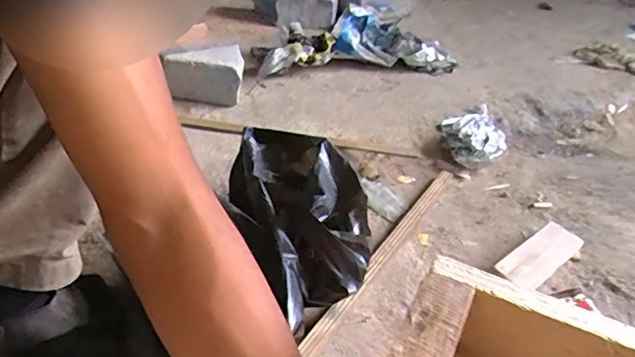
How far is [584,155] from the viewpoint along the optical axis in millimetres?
935

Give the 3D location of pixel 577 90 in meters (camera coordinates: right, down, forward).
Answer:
(0.546, -0.185, 1.061)

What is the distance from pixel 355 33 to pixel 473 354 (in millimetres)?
839

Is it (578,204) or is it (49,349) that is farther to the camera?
(578,204)

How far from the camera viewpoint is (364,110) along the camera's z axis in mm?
905

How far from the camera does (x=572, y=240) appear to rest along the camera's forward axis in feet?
2.275

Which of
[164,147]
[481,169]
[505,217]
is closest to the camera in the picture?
[164,147]

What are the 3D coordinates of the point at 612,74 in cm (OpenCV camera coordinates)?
(69.2, -24.3, 118.4)

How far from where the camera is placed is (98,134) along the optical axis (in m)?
0.275

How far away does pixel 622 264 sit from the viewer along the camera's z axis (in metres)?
0.687

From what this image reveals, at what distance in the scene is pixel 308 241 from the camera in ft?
1.820

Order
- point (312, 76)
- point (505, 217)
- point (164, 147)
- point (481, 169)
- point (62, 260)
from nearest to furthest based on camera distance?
point (164, 147) → point (62, 260) → point (505, 217) → point (481, 169) → point (312, 76)

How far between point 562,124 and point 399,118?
354mm

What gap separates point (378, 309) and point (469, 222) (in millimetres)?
228

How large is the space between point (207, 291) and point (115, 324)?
0.871 feet

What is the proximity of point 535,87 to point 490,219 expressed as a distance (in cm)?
51.3

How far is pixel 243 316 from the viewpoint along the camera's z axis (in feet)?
0.988

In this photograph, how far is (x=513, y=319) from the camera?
311mm

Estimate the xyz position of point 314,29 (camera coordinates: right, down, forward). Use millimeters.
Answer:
(-7, -356, 1199)

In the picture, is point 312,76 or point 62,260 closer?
point 62,260

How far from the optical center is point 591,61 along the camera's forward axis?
121.5 cm

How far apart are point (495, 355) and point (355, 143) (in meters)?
0.496

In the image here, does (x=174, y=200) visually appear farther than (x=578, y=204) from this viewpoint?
No
